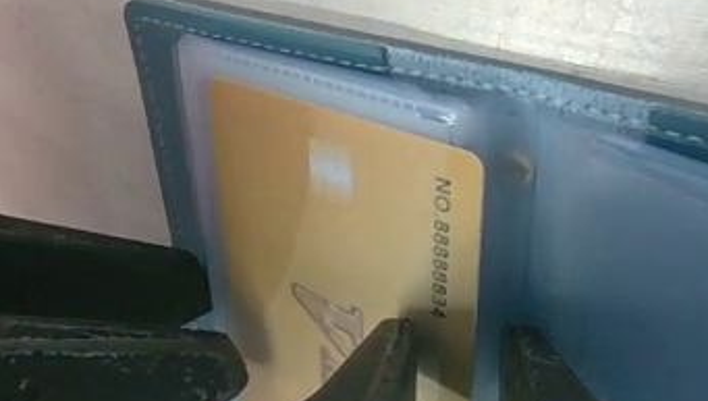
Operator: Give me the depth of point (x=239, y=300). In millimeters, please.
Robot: 183 mm.
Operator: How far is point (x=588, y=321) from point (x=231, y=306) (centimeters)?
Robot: 8.1 cm.
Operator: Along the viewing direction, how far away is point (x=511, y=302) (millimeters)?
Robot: 141 mm.
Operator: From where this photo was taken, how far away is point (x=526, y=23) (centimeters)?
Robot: 12.9 cm.
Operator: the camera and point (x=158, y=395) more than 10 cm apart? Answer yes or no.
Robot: Yes.
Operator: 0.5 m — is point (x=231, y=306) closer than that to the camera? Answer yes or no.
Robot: Yes.
